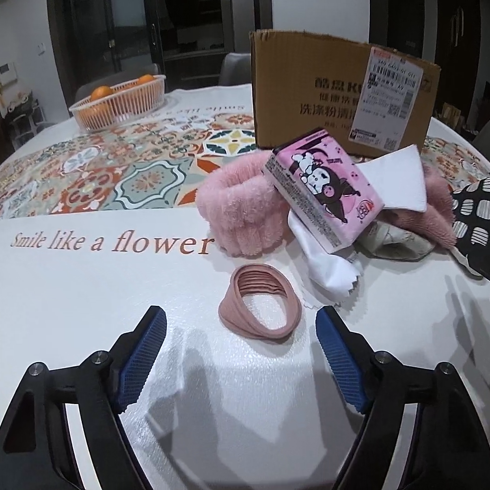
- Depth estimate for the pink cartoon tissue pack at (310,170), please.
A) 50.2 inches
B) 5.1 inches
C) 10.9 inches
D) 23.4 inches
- B
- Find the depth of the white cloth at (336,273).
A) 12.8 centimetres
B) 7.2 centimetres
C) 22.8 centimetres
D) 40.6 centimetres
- A
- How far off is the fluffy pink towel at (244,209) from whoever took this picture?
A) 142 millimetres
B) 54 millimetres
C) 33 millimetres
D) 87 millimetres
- A
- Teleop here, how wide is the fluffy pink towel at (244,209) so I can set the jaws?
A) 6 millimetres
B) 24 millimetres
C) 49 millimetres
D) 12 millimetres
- C
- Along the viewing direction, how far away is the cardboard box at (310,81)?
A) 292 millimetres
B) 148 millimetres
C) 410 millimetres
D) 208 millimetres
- D
